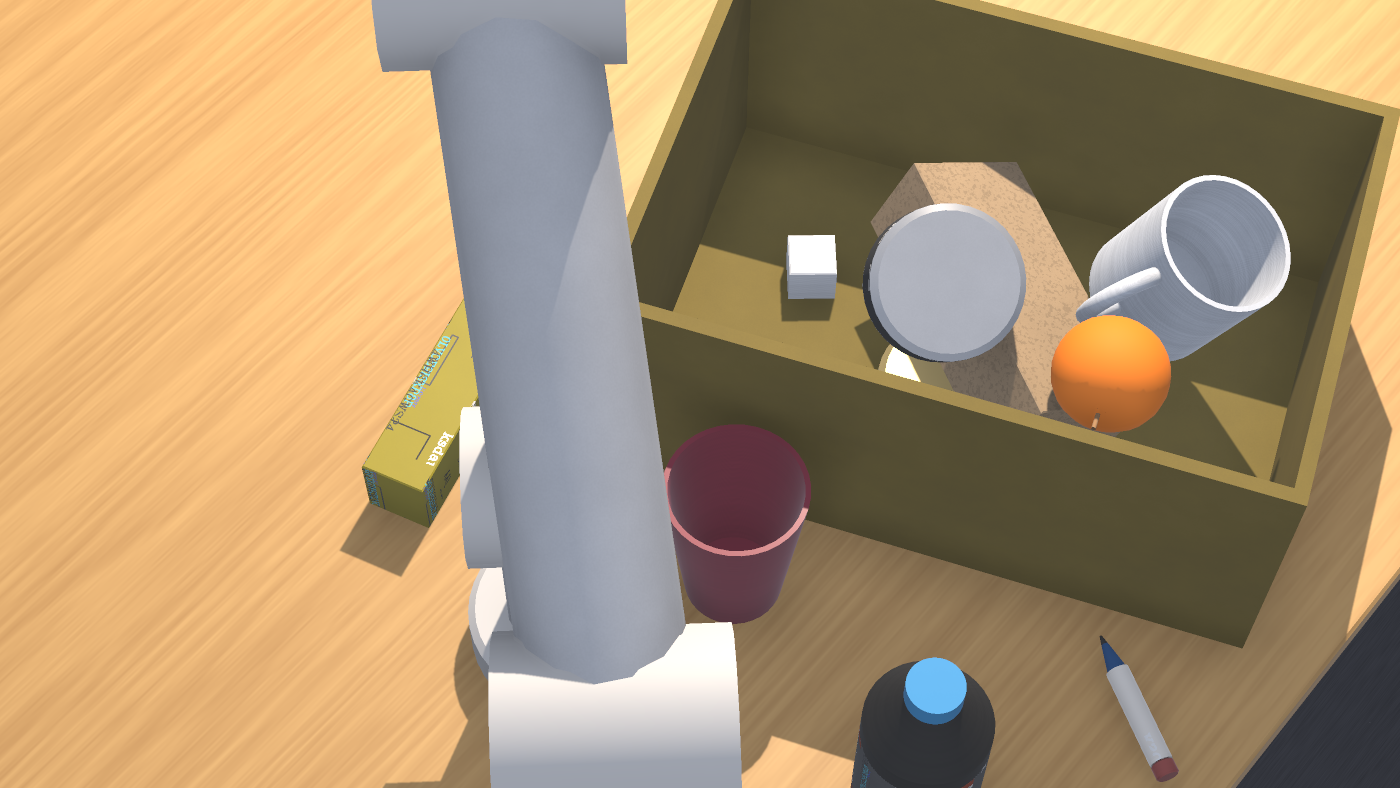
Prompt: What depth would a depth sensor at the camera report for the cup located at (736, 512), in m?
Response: 1.42m.

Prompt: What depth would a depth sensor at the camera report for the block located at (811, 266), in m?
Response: 1.50m.

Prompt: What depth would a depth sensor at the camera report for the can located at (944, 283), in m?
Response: 1.35m.

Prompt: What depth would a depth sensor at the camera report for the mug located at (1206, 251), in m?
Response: 1.44m.

